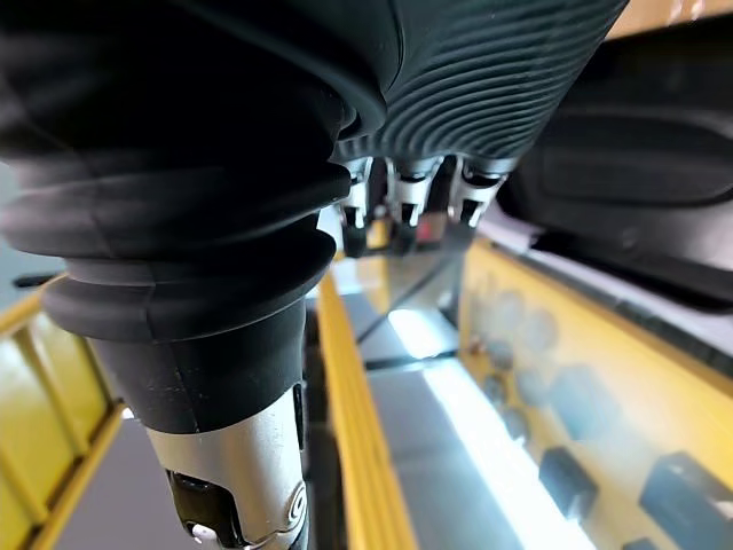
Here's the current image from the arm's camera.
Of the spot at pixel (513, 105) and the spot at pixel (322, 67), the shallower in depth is the spot at pixel (322, 67).
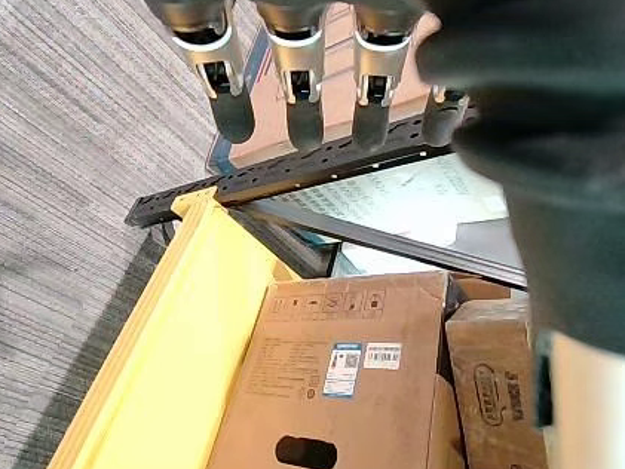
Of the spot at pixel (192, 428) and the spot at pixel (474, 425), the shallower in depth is the spot at pixel (474, 425).
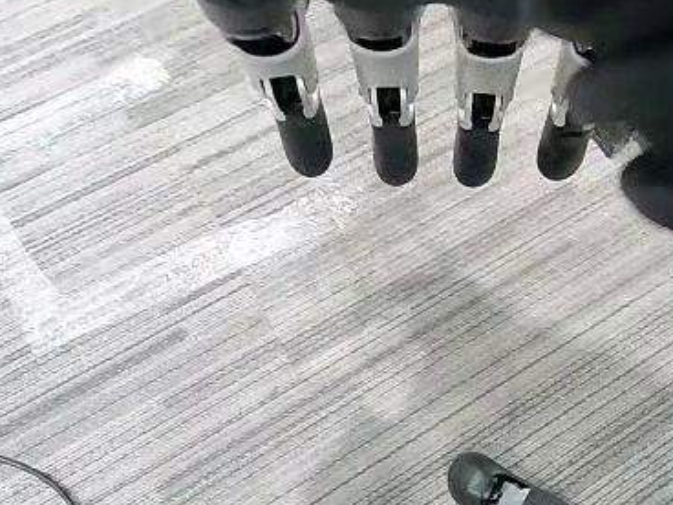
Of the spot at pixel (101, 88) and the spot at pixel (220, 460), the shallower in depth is the spot at pixel (220, 460).
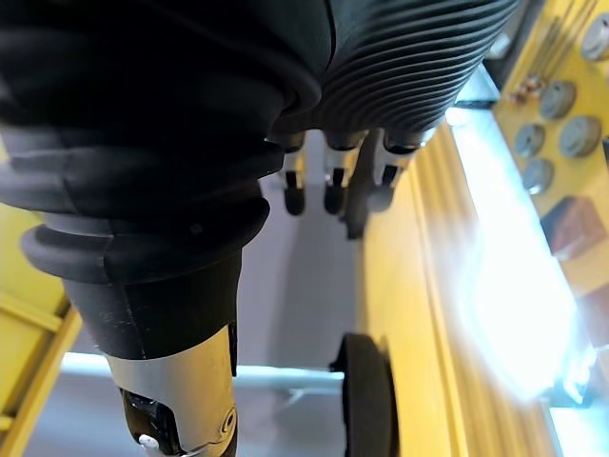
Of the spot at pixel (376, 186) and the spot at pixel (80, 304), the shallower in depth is the spot at pixel (80, 304).
